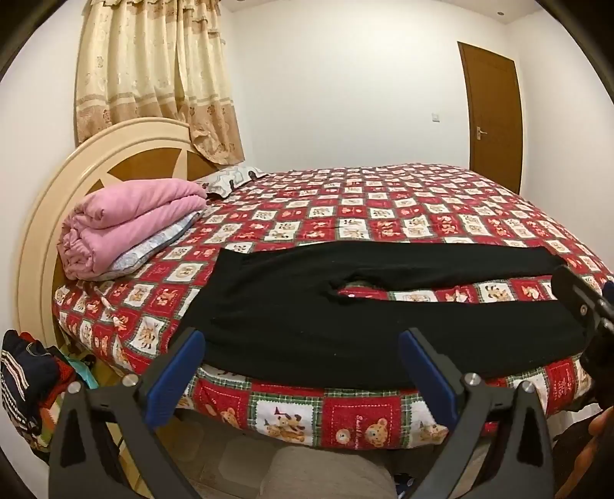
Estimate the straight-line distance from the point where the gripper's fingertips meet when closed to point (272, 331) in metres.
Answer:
0.204

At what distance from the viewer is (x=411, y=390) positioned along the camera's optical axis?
0.225 meters

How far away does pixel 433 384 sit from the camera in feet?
0.234

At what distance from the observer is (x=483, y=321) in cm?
26.1

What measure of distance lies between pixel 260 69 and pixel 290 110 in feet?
1.924

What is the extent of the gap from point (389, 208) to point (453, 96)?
2195 millimetres

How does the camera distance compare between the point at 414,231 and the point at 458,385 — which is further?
the point at 414,231

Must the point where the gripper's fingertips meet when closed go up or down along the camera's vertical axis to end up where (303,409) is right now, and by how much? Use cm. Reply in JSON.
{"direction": "down", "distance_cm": 13.9}

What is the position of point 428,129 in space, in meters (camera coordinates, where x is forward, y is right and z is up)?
(1.844, 1.290, 1.344)

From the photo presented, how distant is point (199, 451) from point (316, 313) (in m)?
0.848

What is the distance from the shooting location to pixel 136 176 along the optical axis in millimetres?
858

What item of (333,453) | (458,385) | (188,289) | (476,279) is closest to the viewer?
(458,385)

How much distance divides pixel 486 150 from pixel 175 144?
9.470ft

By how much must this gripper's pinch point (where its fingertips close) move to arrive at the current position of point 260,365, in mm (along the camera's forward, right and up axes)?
(154, -53, -100)

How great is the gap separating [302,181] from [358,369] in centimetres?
108.5

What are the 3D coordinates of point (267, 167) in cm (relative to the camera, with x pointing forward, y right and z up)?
(228.5, -34.7, 98.3)

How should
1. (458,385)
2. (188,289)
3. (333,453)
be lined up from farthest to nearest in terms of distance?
(188,289), (333,453), (458,385)

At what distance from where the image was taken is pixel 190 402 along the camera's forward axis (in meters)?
0.269

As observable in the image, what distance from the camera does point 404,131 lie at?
6.255 ft

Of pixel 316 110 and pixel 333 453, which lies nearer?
pixel 333 453

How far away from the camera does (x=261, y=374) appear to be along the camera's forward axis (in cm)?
27.5

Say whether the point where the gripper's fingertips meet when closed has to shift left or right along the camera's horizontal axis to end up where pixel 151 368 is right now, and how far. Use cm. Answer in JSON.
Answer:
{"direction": "left", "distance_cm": 5.8}

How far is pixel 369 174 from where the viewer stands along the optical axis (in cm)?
119.8

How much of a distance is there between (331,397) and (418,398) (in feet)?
0.343

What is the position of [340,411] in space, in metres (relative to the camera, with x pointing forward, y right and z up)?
(0.228, 0.046, -0.171)

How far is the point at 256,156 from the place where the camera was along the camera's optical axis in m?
2.232

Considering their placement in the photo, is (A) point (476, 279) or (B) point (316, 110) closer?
(A) point (476, 279)
